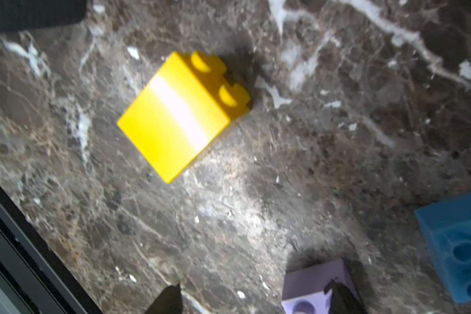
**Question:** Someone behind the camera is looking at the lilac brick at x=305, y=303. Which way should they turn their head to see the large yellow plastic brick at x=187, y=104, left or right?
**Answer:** left

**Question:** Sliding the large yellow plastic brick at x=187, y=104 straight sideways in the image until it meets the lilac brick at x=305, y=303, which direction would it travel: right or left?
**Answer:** right

